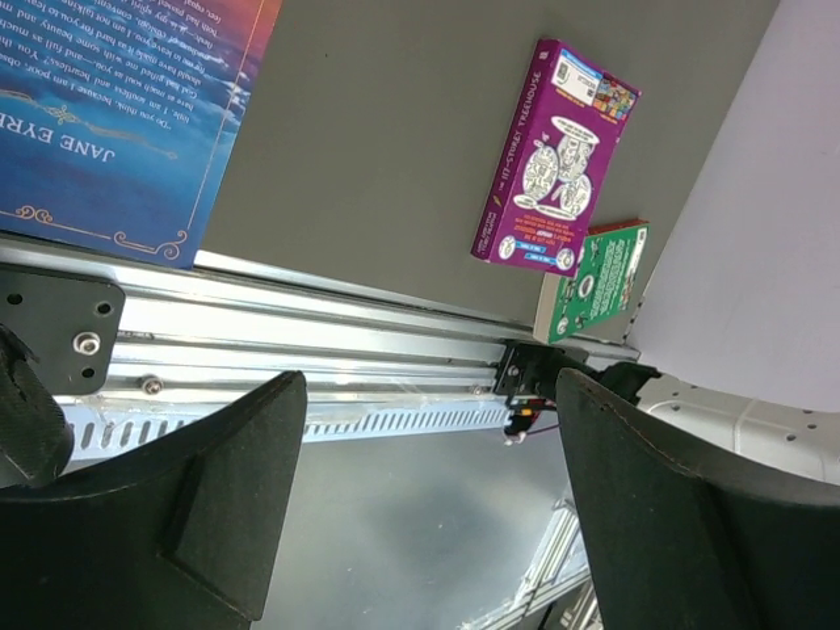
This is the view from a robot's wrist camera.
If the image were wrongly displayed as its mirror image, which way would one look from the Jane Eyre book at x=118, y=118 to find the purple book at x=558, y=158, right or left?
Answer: left
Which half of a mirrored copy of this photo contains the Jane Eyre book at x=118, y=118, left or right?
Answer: right
